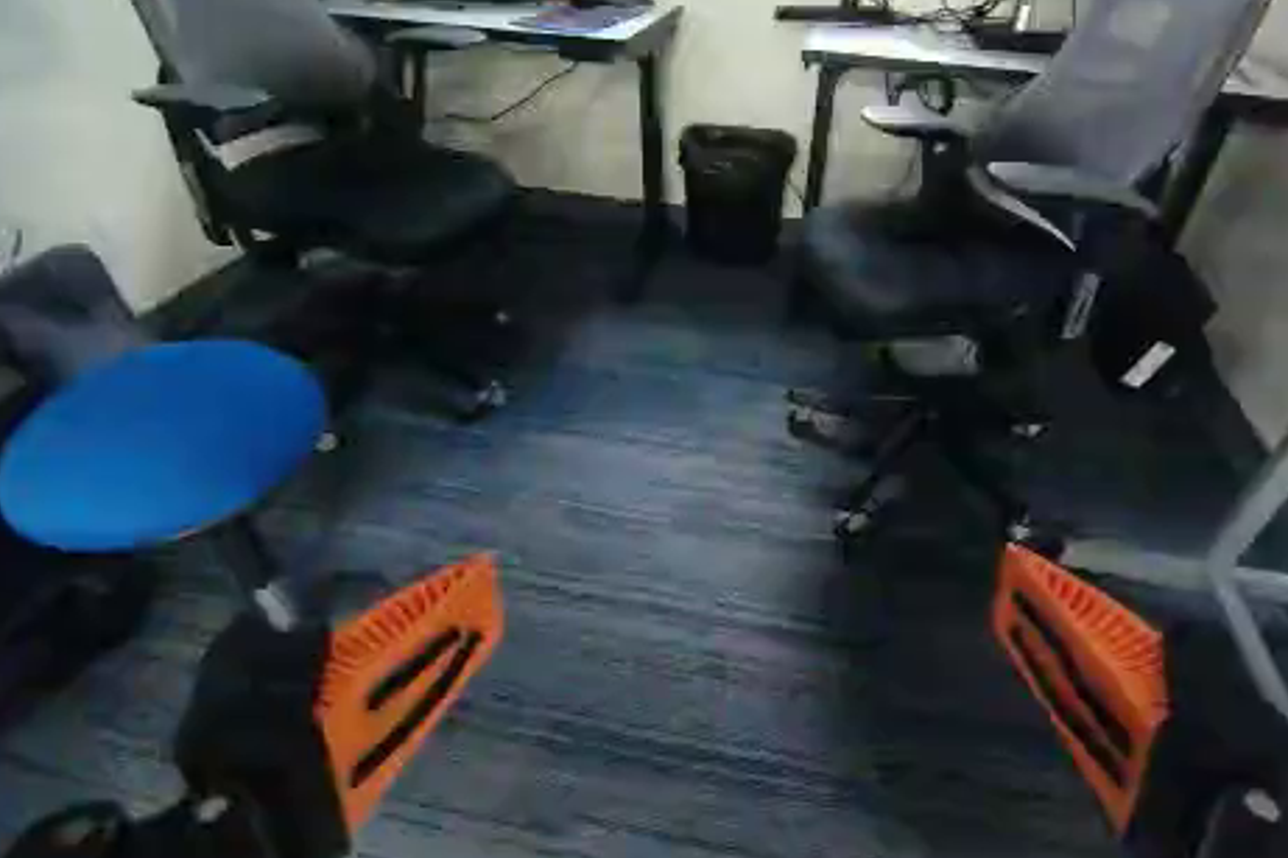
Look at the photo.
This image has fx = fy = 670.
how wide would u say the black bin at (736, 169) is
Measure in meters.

Approx. 0.311 m.

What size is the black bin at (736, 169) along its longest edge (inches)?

Approx. 17.3 in.

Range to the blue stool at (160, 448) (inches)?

Approx. 28.7 in.

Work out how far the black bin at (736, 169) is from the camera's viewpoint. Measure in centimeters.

Approx. 211.3 cm.

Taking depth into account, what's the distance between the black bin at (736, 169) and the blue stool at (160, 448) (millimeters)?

Approx. 1724 mm.

